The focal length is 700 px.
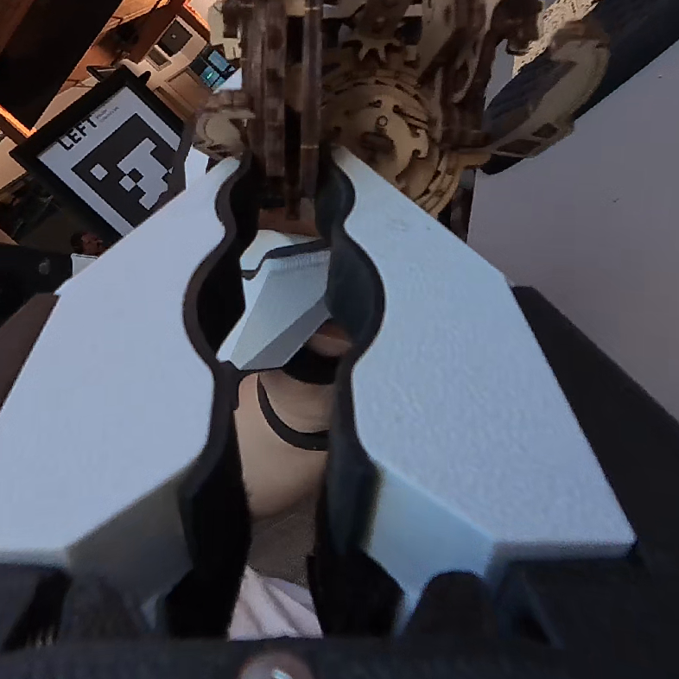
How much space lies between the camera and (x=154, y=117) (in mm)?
986

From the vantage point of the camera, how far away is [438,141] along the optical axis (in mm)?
143

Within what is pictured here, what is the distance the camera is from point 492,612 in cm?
6.8

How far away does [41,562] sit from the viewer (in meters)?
0.066

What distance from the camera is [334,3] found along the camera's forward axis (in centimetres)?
12.7

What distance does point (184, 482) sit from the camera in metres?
0.073

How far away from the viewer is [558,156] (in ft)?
1.317

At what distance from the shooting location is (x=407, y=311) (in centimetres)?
9.3

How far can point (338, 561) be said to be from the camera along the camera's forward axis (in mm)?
235

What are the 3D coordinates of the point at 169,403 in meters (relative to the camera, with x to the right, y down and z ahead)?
(-0.020, 0.006, 0.079)
